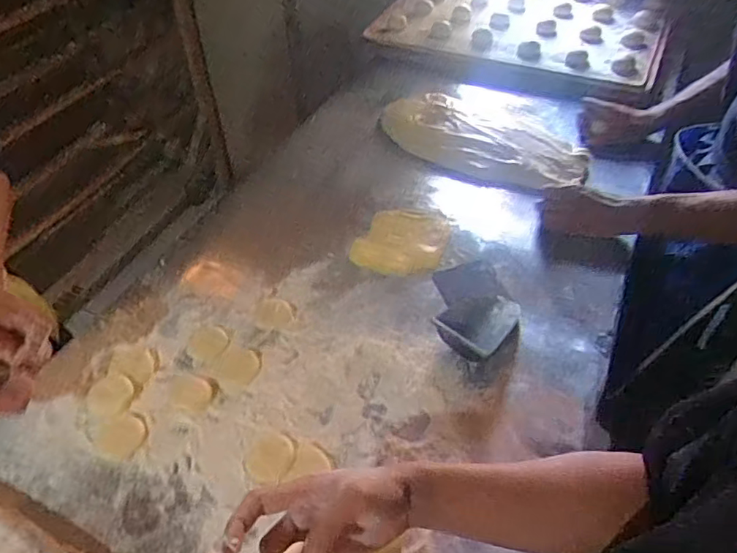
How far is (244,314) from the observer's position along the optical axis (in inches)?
29.93

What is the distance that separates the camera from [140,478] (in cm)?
60.4

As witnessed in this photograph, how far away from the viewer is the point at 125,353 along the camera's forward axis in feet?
2.35

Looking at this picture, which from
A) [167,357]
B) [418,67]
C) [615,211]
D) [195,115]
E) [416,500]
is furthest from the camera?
[195,115]

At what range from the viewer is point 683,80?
4.040 feet

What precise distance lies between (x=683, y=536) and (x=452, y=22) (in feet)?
4.28

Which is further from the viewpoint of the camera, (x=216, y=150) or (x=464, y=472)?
(x=216, y=150)

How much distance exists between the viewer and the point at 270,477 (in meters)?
0.60

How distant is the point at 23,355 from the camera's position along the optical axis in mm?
576

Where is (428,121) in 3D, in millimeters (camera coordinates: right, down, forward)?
(118, -302, 1078)

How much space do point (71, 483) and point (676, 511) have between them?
595 mm

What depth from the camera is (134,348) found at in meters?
0.72

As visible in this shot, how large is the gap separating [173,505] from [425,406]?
0.983 feet

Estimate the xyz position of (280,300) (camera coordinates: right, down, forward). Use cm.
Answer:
(-12.4, 3.3, 77.3)

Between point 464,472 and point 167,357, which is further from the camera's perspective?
point 167,357

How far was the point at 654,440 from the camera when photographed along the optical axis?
1.526 feet

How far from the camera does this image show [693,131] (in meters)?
0.97

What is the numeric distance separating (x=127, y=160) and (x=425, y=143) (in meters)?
1.57

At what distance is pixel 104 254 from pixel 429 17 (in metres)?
1.68

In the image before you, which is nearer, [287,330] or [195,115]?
[287,330]

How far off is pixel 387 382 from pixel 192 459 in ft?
0.79

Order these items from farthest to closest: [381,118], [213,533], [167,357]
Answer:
1. [381,118]
2. [167,357]
3. [213,533]

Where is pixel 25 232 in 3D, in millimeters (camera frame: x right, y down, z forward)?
(-1333, -172, 2142)
